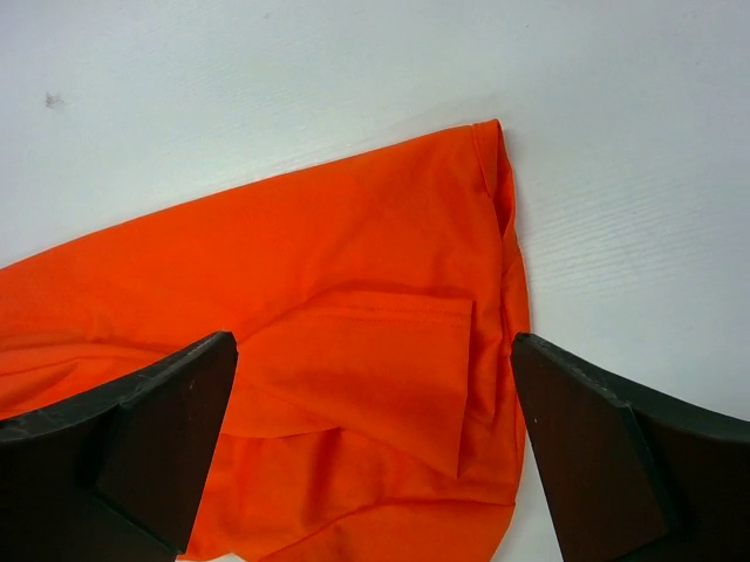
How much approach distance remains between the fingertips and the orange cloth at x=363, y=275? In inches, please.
Approximately 4.4 inches.

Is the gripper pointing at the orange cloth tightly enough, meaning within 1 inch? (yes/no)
No.

